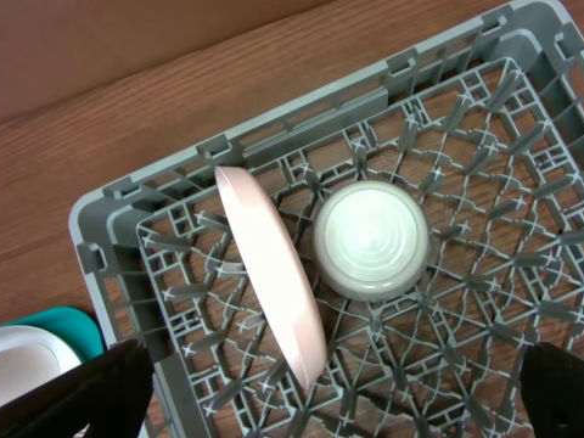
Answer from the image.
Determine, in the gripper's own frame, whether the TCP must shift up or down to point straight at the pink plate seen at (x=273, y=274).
In gripper coordinates, pointing straight at the pink plate seen at (x=273, y=274) requires the gripper to move down.

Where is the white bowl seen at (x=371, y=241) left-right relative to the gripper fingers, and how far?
Just about 2.9 cm to the right.

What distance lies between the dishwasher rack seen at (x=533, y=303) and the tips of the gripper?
About 36.5 cm from the dishwasher rack seen at (x=533, y=303).

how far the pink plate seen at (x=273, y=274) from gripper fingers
14.7 cm in a straight line.

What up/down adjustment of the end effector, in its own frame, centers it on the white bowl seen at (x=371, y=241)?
The TCP, moving up or down in the gripper's frame to center on the white bowl seen at (x=371, y=241), needs to go 8.7 cm down.

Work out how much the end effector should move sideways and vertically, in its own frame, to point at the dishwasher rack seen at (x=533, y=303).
In the gripper's frame, pointing the fingers straight at the dishwasher rack seen at (x=533, y=303) calls for a shift of 19.7 cm to the right and 17.2 cm down.

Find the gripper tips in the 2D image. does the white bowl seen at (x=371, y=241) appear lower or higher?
In the 2D image, the white bowl seen at (x=371, y=241) appears higher than the gripper tips.

